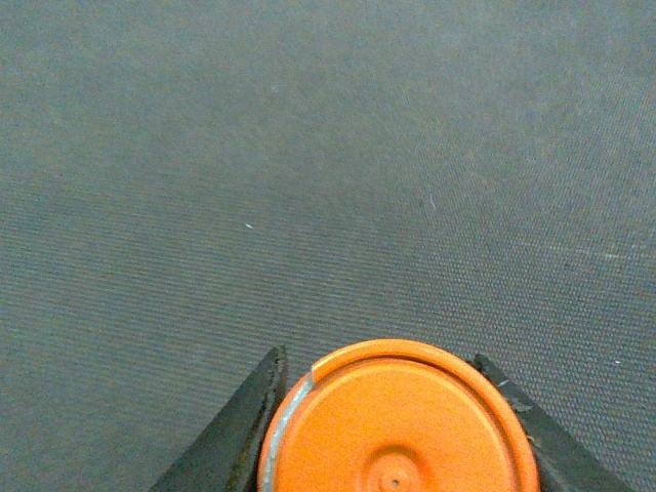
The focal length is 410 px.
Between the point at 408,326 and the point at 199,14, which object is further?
the point at 199,14

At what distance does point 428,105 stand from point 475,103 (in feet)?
0.086

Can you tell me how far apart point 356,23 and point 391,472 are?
0.289m

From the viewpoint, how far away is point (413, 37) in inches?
10.53

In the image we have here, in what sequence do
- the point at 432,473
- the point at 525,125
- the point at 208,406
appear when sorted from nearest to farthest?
the point at 432,473
the point at 208,406
the point at 525,125

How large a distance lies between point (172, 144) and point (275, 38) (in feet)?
0.350

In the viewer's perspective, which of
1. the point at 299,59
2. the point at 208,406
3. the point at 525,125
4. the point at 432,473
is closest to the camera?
the point at 432,473

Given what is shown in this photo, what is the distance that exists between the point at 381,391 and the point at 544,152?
0.193 metres

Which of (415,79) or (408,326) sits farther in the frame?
(415,79)

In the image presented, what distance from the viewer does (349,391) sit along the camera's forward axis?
0.072 m

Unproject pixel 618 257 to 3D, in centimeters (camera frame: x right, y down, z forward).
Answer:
(12.8, 0.2, 18.4)

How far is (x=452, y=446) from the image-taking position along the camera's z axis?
0.065 m

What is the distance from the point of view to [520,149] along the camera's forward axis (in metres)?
0.217

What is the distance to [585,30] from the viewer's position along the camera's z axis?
10.21 inches

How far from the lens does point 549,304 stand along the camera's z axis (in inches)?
6.89

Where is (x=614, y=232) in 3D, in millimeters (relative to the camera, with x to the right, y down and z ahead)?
(131, -10, 190)

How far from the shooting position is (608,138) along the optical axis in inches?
8.51

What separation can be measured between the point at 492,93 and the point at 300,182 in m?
0.125

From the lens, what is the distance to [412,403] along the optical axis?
0.228 feet

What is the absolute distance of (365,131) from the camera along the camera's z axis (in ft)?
0.755

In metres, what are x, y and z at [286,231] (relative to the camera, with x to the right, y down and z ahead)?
(-0.024, -0.011, 0.202)

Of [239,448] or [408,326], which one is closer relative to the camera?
[239,448]

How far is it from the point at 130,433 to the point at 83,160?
0.159m
